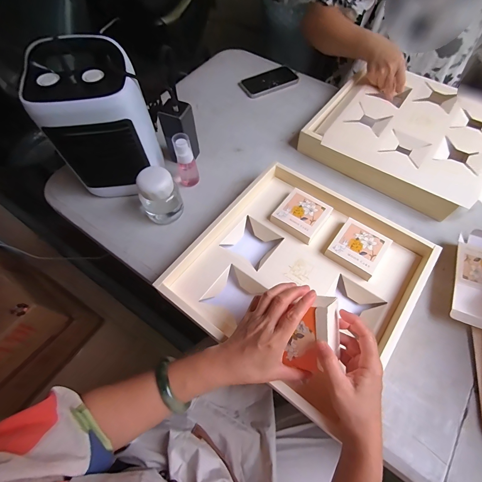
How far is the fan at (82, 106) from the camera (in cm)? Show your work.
Opposite edges: (59, 35), (116, 197)
Physical size ≈ 31.4 cm
Size in the image = √((116 − 59)² + (197 − 35)²) = 172 px
Focal length ≈ 270 px
Depth = focal length × physical size / size in the image = 270 × 31.4 / 172 = 49.3 cm
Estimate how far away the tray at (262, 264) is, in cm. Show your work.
Opposite edges: (214, 220), (389, 362)
Physical size ≈ 39.5 cm
Size in the image = √((389 − 214)² + (362 − 220)²) = 225 px
Depth = focal length × physical size / size in the image = 270 × 39.5 / 225 = 47.4 cm
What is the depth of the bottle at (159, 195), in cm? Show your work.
Opposite edges: (150, 166), (169, 223)
Physical size ≈ 11.6 cm
Size in the image = √((169 − 150)² + (223 − 166)²) = 60 px
Depth = focal length × physical size / size in the image = 270 × 11.6 / 60 = 52.2 cm
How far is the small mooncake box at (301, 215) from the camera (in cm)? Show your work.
Opposite edges: (281, 202), (321, 227)
Physical size ≈ 8.7 cm
Size in the image = √((321 − 281)² + (227 − 202)²) = 47 px
Depth = focal length × physical size / size in the image = 270 × 8.7 / 47 = 50.0 cm
